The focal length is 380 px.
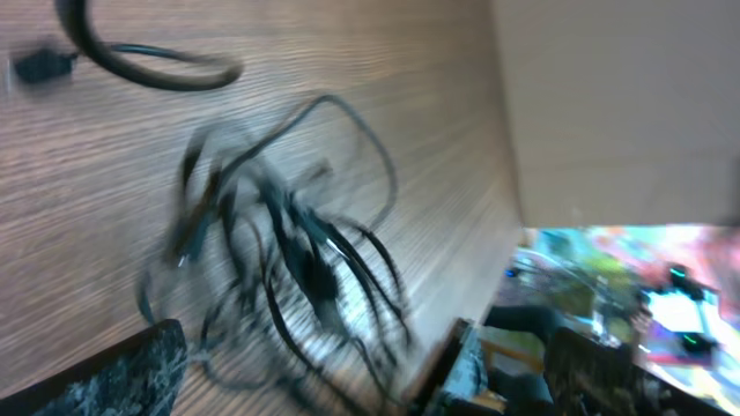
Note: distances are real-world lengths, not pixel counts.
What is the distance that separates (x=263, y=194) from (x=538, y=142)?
25.65 inches

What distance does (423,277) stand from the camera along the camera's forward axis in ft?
1.48

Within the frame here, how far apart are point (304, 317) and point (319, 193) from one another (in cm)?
10.0

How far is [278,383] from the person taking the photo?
272 mm

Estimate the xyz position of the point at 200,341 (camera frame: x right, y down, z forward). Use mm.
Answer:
(-103, 80, 226)

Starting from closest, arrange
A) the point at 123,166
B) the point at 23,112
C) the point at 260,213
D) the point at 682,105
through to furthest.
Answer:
1. the point at 23,112
2. the point at 123,166
3. the point at 260,213
4. the point at 682,105

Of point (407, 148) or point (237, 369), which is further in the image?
point (407, 148)

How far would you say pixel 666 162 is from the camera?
0.66 meters

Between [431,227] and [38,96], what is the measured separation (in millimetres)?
386

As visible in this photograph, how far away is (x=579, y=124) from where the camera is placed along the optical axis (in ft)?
2.31

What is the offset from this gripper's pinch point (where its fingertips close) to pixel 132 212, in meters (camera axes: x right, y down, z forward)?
(-0.126, -0.032, 0.103)

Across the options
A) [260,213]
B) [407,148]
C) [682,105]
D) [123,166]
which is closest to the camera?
[123,166]

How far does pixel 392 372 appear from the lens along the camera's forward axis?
39.1 centimetres

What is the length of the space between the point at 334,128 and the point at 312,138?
3.1 cm

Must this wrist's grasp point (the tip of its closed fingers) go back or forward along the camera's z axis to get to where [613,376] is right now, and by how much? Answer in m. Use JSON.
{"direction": "back", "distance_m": 0.025}

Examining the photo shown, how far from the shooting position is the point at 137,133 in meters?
0.20

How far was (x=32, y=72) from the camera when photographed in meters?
0.17

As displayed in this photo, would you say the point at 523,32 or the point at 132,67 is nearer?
the point at 132,67

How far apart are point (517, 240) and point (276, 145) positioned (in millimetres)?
634

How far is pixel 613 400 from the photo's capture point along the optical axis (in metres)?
0.07

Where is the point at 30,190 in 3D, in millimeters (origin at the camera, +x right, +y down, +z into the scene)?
(-152, -8, 165)

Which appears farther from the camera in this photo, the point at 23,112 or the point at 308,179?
the point at 308,179

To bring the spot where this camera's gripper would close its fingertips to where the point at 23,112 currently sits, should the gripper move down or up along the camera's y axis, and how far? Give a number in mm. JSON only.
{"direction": "up", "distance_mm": 76}

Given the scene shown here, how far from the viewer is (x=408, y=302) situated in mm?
422

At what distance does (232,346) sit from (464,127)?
0.45m

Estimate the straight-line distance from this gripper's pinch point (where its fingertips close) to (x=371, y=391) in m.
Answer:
0.30

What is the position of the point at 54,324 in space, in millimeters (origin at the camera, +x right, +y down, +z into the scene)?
(-145, 53, 170)
